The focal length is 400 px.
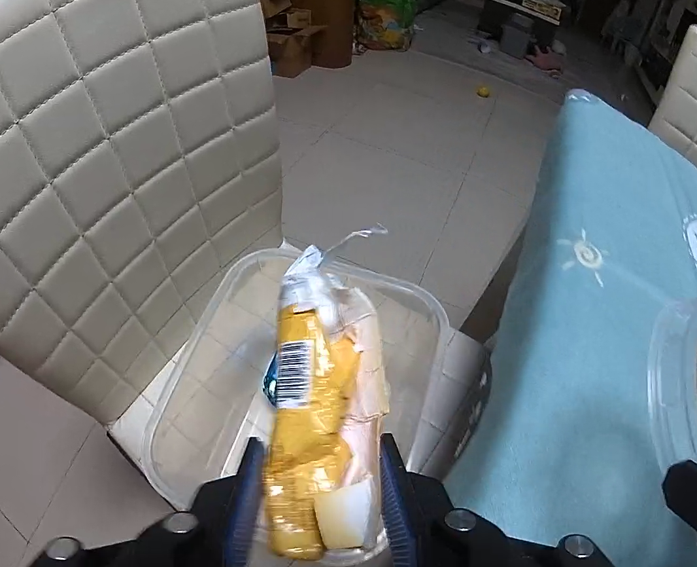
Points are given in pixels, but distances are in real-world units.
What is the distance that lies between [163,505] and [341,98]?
178.2 cm

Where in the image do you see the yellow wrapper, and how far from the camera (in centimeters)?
(319, 416), 10.8 centimeters

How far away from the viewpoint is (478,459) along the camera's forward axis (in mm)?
191

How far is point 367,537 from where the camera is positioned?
99mm

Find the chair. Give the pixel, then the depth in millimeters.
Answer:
(57, 160), 245 millimeters

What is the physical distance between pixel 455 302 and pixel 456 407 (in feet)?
2.269

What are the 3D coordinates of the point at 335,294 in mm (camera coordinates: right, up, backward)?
(-4, -4, -129)

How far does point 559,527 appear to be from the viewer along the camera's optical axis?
147mm

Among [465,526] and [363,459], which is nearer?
[465,526]

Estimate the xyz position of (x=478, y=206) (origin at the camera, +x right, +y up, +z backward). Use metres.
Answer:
(0.476, 0.291, -1.409)

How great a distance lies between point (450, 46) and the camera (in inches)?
95.17

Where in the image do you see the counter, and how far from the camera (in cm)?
(593, 357), 20.3 cm

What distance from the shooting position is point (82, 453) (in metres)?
0.800

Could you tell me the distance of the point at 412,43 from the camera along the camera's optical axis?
2357 millimetres

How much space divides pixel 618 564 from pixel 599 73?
4.022m

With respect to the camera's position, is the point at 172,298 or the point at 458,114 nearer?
the point at 172,298

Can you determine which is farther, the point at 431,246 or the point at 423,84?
the point at 423,84

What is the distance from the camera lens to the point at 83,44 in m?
0.218

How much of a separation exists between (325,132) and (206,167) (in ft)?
4.281

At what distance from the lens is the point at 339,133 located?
5.255ft
